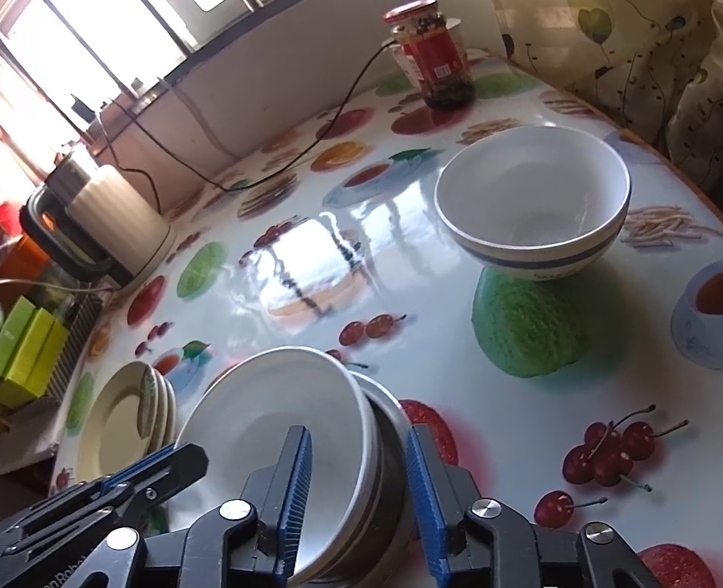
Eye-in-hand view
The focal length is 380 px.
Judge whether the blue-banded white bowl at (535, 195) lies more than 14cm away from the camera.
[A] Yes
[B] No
[A] Yes
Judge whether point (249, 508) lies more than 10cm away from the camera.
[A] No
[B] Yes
[A] No
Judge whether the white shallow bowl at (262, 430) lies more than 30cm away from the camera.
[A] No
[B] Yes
[A] No
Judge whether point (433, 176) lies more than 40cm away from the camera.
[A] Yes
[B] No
[B] No
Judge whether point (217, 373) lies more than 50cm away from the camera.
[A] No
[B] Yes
[A] No
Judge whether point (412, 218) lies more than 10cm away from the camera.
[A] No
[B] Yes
[B] Yes
